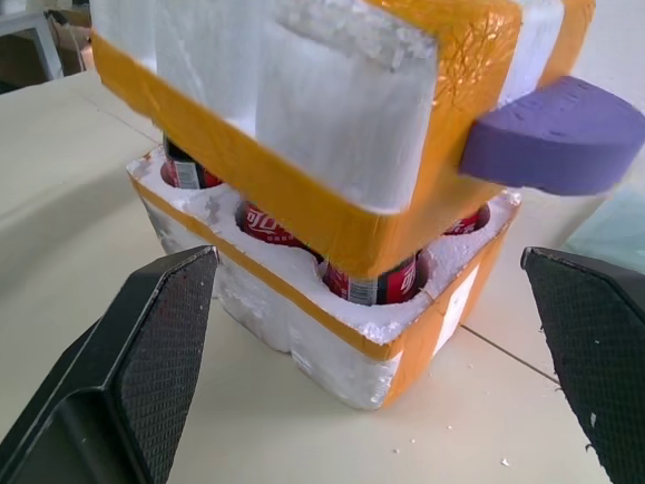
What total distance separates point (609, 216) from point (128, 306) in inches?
17.37

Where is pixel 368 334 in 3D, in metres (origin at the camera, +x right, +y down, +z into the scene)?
(0.024, 0.047, 0.225)

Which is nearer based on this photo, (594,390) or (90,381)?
(90,381)

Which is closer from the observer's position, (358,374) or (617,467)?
(617,467)

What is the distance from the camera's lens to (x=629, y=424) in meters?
0.07

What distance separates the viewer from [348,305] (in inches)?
9.46

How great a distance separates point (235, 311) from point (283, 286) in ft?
0.31

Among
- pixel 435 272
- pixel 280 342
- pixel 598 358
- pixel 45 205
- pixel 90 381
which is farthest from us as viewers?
pixel 45 205

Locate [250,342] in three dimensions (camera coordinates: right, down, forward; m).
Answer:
(-0.054, 0.076, 0.333)

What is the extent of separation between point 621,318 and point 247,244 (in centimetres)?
22.1

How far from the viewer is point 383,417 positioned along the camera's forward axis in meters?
0.29

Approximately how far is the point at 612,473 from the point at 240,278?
0.791 feet

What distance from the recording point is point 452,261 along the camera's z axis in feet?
0.86

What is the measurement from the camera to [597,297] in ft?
0.26

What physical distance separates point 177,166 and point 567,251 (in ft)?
1.12

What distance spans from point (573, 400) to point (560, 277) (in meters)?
0.02

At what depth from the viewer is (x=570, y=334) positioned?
85 millimetres

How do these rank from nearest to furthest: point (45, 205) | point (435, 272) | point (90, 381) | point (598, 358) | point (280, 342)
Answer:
point (90, 381), point (598, 358), point (435, 272), point (280, 342), point (45, 205)

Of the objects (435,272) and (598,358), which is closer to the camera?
(598,358)

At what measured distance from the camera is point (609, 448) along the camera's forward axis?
7.4cm

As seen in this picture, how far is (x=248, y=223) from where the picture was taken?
0.29m

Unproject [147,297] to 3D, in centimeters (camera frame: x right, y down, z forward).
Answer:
(-2.8, 0.9, 7.0)

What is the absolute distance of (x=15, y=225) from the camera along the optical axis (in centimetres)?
42.8
